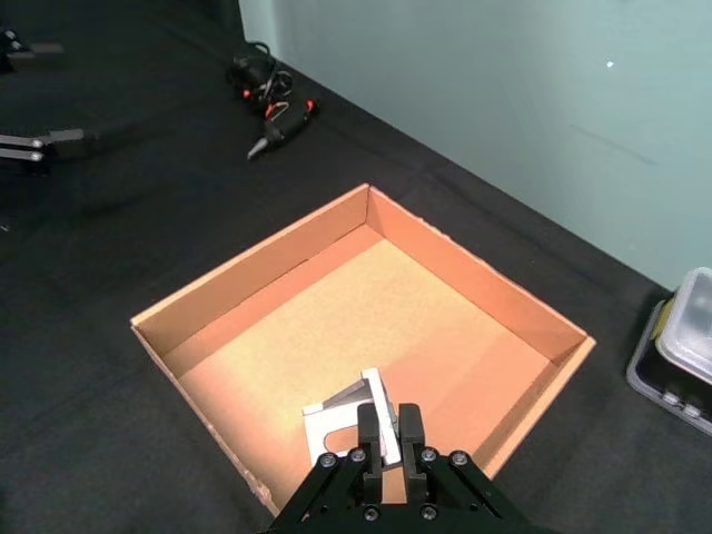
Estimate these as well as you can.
### At what distance from the camera does the spot at pixel <90, 118> appear? Use a full sentence.
From where the picture was taken, the spot at pixel <90, 118> is about 46.2 centimetres away.

### Tell which is farther away: the spot at pixel <172, 282> or the spot at pixel <280, 438>. Use a full sentence.
Looking at the spot at pixel <172, 282> and the spot at pixel <280, 438>, the one further back is the spot at pixel <172, 282>.

### The spot at pixel <187, 197> is less than 20 centimetres from camera, true? (yes/no)
No.

### depth from camera for the spot at pixel <634, 41>
Use a full sentence.
The camera depth at the spot at pixel <634, 41> is 50.9 centimetres.

